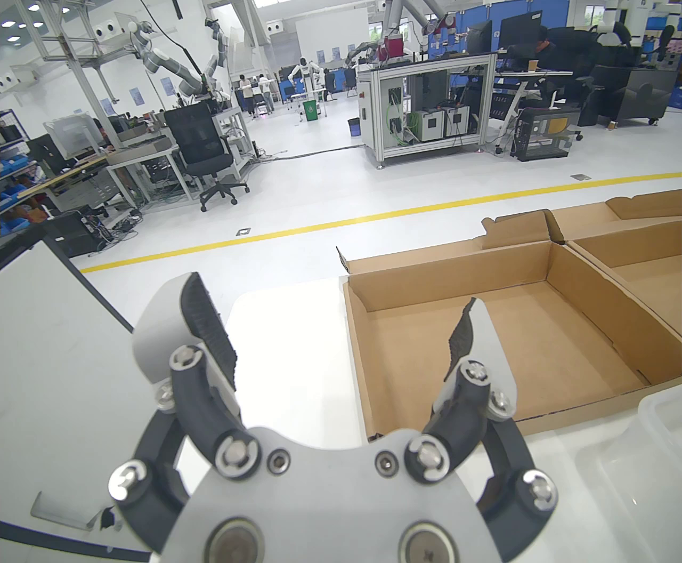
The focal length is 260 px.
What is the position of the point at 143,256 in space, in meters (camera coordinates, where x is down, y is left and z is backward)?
(-0.274, 1.794, -2.355)

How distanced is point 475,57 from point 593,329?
10.602ft

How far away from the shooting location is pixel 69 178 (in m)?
2.776

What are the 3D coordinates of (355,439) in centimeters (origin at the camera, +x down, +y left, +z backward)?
(16.9, -2.6, -27.4)

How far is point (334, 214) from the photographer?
2263 mm

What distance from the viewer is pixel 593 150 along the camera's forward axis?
2.415 m

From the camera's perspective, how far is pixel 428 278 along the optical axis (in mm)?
385

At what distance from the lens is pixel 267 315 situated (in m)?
0.443

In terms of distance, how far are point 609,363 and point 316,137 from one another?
4.894 metres

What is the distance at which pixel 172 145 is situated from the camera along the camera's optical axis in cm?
298.5

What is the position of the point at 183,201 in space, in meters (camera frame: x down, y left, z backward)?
(-1.103, 1.976, -3.314)

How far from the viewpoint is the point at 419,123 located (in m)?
2.689

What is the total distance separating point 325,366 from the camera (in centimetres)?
35.3

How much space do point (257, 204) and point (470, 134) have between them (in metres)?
2.505

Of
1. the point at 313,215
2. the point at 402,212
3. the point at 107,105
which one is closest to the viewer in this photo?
the point at 402,212

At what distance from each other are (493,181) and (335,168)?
69.12 inches

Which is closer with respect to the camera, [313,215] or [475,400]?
[475,400]

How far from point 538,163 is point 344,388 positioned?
3.132 m

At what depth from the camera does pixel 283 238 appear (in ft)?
6.902

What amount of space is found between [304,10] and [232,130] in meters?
3.864

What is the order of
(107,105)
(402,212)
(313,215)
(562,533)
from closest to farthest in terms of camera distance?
1. (562,533)
2. (402,212)
3. (313,215)
4. (107,105)

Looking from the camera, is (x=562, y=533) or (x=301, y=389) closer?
(x=562, y=533)
